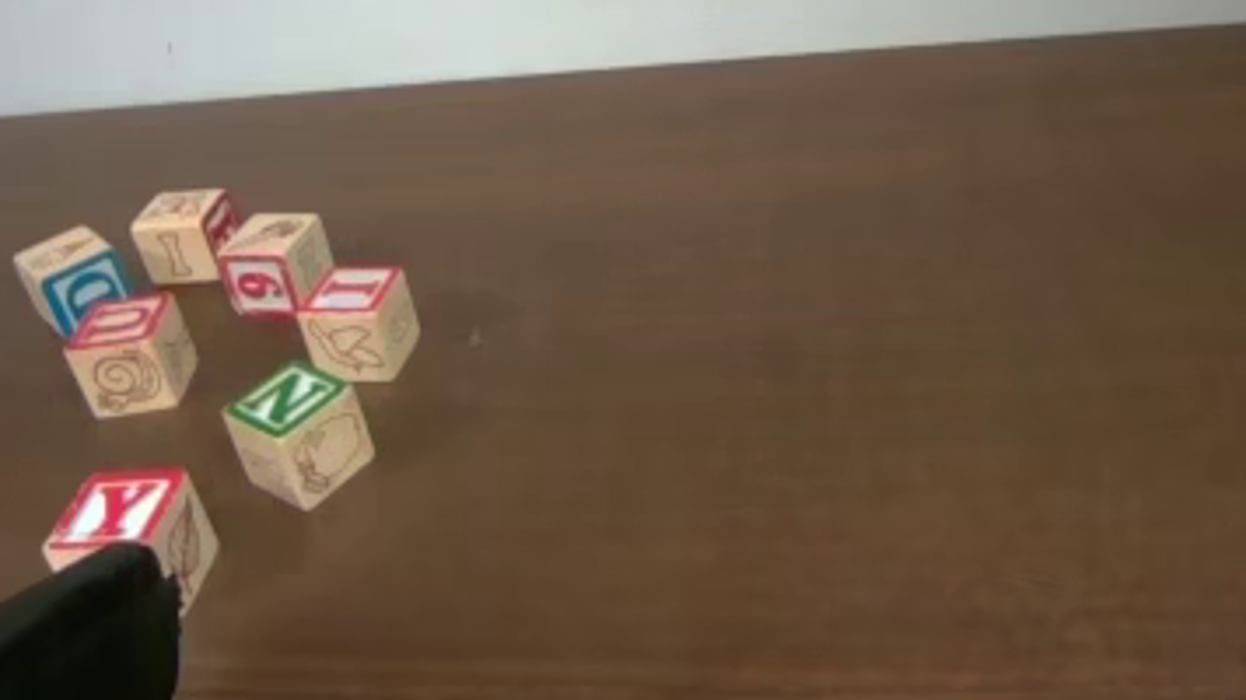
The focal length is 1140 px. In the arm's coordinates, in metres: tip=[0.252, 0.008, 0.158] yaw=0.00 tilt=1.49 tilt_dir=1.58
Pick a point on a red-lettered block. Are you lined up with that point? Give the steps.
Red-lettered block: at (134, 509)
Going straight down, the gripper lands: below the picture
Gap right in the picture ≈ -0.178 m
Gap up in the picture ≈ 0.165 m
Picture right, in the arm's axes = (cos(yaw), sin(yaw)) = (cos(0.00), sin(0.00)) = (1.000, 0.000)
Picture up, in the arm's axes = (-sin(yaw), cos(yaw)) = (0.000, 1.000)
Move = gap right × picture right + gap up × picture up = -0.178 × (1.000, 0.000) + 0.165 × (0.000, 1.000) = (-0.178, 0.165) m
New position = tip + move = (0.252, 0.008) + (-0.178, 0.165) = (0.074, 0.173) m
Length of the move = √((-0.178)² + 0.165²) = 0.243 m
Lined up (within 0.02 m)? 0.243 ≥ 0.02, so no
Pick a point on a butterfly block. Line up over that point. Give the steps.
Butterfly block: at (295, 425)
Going straight down, the gripper lands: below the picture
Gap right in the picture ≈ -0.143 m
Gap up in the picture ≈ 0.198 m
Picture right, in the arm's axes = (cos(yaw), sin(yaw)) = (cos(0.00), sin(0.00)) = (1.000, 0.000)
Picture up, in the arm's axes = (-sin(yaw), cos(yaw)) = (0.000, 1.000)
Move = gap right × picture right + gap up × picture up = -0.143 × (1.000, 0.000) + 0.198 × (0.000, 1.000) = (-0.143, 0.198) m
New position = tip + move = (0.252, 0.008) + (-0.143, 0.198) = (0.109, 0.206) m
Length of the move = √((-0.143)² + 0.198²) = 0.244 m
Lined up already (within 0.02 m)? 0.244 ≥ 0.02, so no
